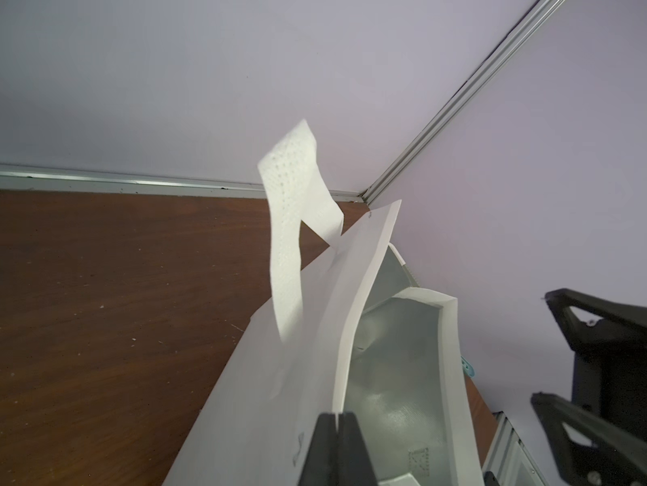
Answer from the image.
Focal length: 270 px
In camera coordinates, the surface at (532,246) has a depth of 59cm.
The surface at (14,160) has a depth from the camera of 37cm.
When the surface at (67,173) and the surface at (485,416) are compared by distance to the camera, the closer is the surface at (67,173).
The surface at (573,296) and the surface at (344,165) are 57cm apart.
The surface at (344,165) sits 70cm from the camera.
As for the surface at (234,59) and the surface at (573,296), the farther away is the surface at (234,59).
